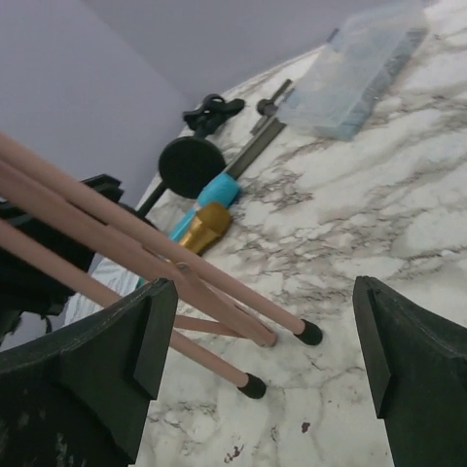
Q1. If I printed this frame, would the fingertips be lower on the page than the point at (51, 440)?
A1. No.

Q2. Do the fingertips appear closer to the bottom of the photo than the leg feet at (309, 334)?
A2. No.

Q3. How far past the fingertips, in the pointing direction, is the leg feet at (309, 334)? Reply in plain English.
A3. Estimated 74 millimetres.

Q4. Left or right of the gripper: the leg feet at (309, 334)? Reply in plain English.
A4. Easy: right.

